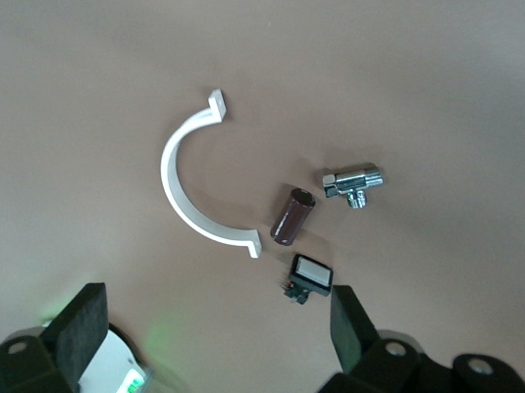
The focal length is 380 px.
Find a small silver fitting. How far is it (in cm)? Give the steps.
Pixel: (351, 184)
Edges: (351, 171), (357, 208)
Span in pixels = √((357 - 351)² + (208 - 171)²) = 37 px
Actual span ≈ 4.0 cm
Depth = focal length · actual span / span in pixels = 380 · 4.0 / 37 = 41.1 cm
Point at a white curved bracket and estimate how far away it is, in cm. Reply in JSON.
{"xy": [212, 116], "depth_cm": 38.4}
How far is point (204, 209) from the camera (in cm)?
46.6
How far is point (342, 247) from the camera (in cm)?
44.3
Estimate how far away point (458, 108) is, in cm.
34.8
